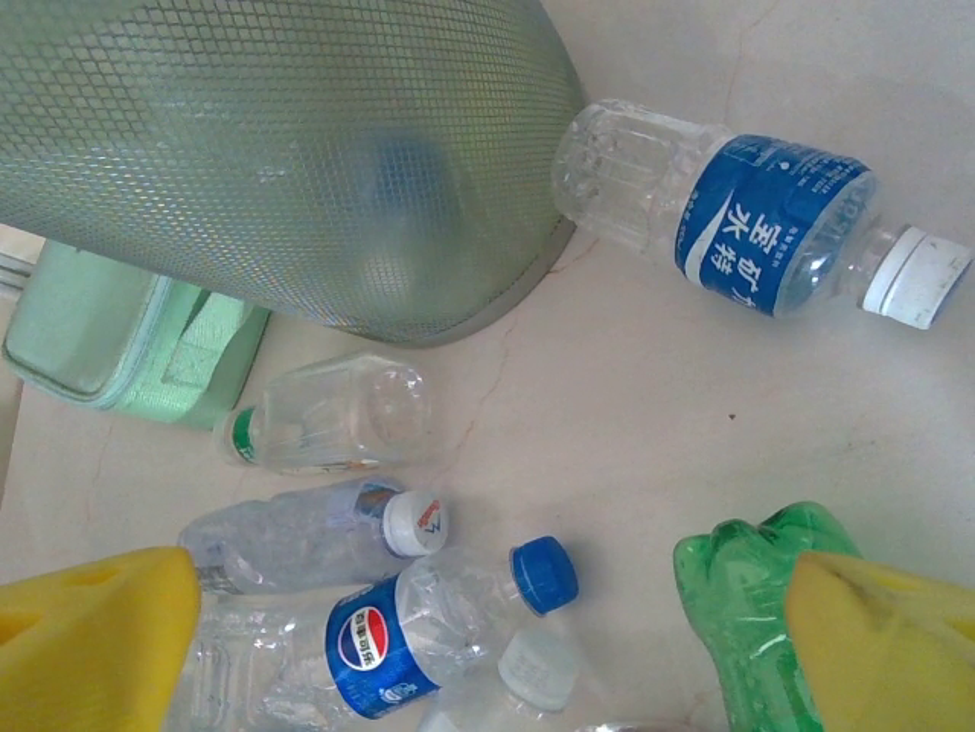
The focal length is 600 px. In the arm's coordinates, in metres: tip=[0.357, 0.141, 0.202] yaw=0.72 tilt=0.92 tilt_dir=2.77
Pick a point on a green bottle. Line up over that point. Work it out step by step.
Green bottle: pixel (748, 587)
Where the gripper would land: (701, 571)
Offset right in the image ~ 0.014 m
Offset up in the image ~ -0.005 m
Image right, in the arm's axes = (cos(yaw), sin(yaw)) = (cos(0.72), sin(0.72)) = (0.752, 0.659)
Image up, in the arm's axes = (-sin(yaw), cos(yaw)) = (-0.659, 0.752)
Move = offset right * image right + offset up * image up = 0.014 * (0.752, 0.659) + (-0.005) * (-0.659, 0.752) = (0.014, 0.005) m
Target = tip + move = (0.357, 0.141) + (0.014, 0.005) = (0.371, 0.146) m
Distance to move = sqrt(0.014**2 + 0.005**2) = 0.015 m
Lined up already (within 0.02 m)? 0.015 < 0.02, so yes
